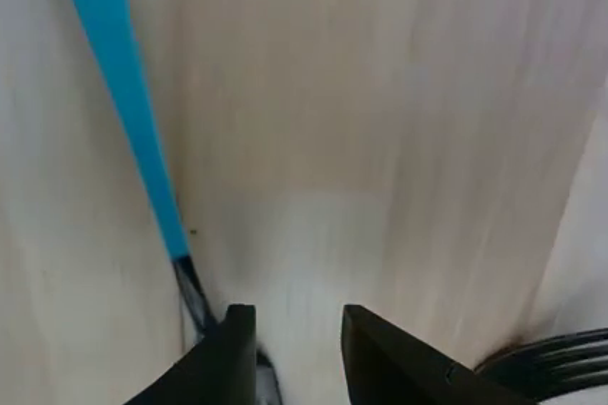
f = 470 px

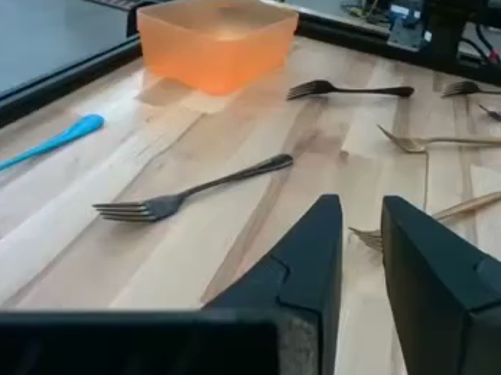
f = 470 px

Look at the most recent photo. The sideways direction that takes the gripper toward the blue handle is left.
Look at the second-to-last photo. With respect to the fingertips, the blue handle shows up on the left side of the frame.
